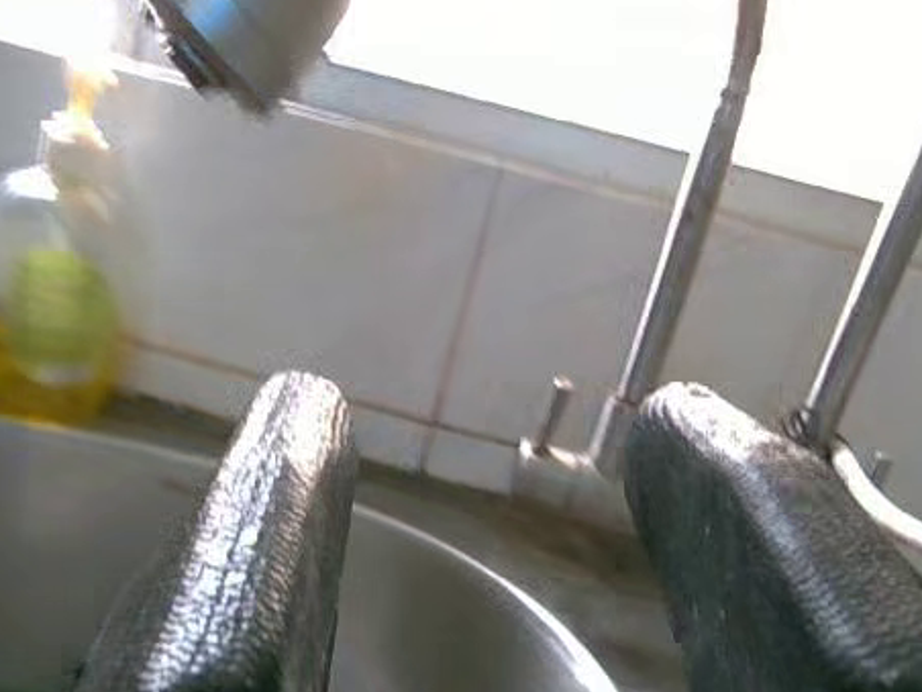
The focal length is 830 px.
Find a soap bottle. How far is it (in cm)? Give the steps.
Pixel: (45, 327)
Edge pixels: (37, 422), (75, 64)
Apparent span = √((75 − 37)² + (422 − 64)²) = 360 px
Physical span ≈ 18.9 cm
Depth = focal length × physical span ÷ apparent span = 830 × 18.9 ÷ 360 = 43.6 cm
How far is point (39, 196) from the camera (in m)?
0.428
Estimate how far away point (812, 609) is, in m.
0.063
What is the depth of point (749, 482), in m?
0.076
